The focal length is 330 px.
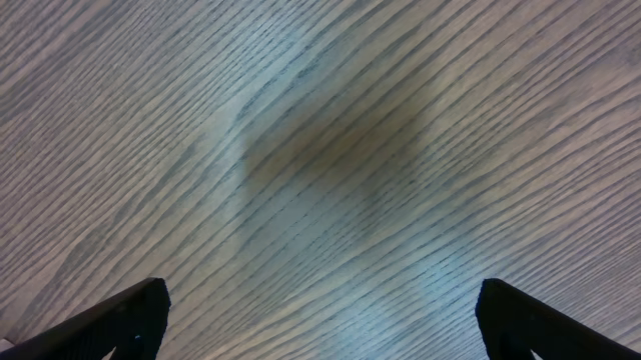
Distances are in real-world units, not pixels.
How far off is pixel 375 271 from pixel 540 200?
116 millimetres

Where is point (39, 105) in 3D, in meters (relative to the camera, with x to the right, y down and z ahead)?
(-0.169, -0.045, 0.196)

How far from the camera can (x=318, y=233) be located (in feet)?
0.70

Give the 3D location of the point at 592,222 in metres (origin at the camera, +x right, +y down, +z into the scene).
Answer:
(0.180, 0.029, 0.211)

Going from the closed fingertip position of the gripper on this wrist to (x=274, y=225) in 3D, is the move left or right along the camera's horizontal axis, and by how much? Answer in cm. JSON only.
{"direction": "left", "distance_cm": 2.8}

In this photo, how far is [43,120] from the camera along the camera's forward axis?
19.8 cm

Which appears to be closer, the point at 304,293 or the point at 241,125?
the point at 241,125

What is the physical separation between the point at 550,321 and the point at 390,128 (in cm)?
14.4

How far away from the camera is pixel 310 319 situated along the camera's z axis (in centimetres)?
23.0

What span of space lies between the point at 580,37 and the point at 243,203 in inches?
8.72

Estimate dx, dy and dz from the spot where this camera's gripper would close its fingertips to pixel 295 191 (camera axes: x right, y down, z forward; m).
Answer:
(-0.014, -0.027, 0.112)

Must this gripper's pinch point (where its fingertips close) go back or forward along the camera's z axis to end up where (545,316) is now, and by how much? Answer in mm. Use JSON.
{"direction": "back", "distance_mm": 26}

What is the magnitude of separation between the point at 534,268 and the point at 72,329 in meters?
0.25

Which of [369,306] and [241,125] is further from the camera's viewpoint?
[369,306]

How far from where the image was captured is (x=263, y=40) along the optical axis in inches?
7.31

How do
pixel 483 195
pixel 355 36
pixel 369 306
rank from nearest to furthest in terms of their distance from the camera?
pixel 355 36 < pixel 483 195 < pixel 369 306

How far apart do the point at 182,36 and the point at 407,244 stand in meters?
0.19

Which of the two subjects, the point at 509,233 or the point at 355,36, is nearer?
the point at 355,36

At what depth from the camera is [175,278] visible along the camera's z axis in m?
0.22

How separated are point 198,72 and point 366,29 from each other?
0.328 feet

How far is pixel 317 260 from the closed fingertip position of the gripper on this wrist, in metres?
0.13

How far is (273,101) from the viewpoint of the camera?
194 millimetres

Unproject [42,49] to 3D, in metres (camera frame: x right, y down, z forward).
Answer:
(-0.160, -0.076, 0.188)

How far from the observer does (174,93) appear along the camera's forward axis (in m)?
0.19

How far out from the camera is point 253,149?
0.20 m

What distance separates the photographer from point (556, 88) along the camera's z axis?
0.625 feet

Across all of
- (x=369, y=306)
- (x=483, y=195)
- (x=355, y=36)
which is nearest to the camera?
(x=355, y=36)
